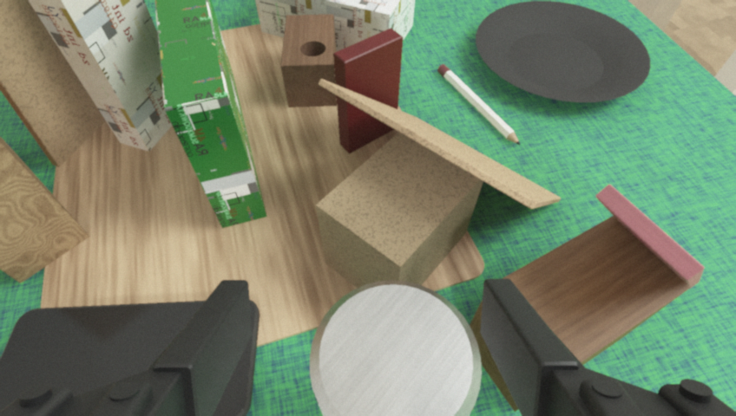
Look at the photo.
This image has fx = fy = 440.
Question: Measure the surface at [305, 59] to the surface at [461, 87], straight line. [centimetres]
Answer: 15.2

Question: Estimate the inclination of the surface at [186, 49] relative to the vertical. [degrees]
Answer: 90

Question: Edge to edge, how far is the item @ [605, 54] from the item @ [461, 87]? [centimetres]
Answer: 2.7

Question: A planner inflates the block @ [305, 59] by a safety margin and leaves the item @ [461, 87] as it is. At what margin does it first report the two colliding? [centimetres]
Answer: 10.3

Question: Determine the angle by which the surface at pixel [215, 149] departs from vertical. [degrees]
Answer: 0

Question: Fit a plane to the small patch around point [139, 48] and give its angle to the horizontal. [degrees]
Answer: 90

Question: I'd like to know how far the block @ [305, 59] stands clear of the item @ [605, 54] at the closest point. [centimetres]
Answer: 14.4

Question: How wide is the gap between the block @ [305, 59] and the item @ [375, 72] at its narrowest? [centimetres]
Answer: 4.4

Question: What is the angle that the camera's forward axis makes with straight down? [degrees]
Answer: 36

